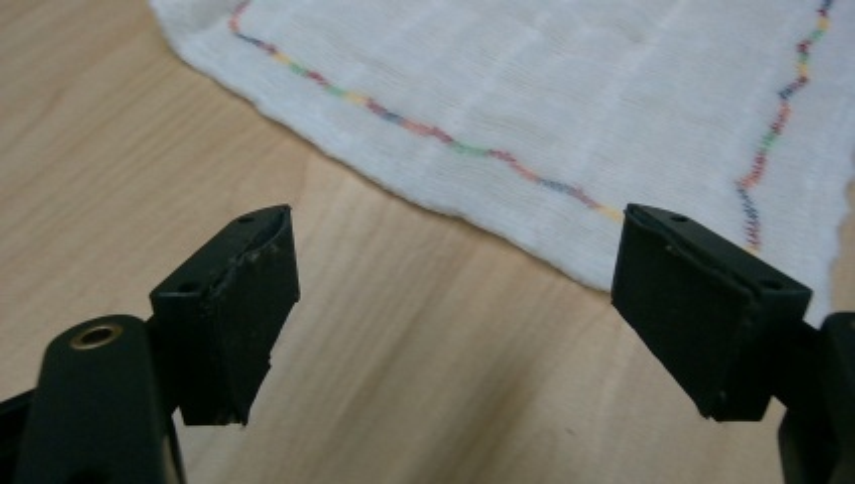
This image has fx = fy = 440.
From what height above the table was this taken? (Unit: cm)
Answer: 13.5
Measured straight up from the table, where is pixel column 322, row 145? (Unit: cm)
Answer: 0.0
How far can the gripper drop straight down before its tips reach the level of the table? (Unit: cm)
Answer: 4.2
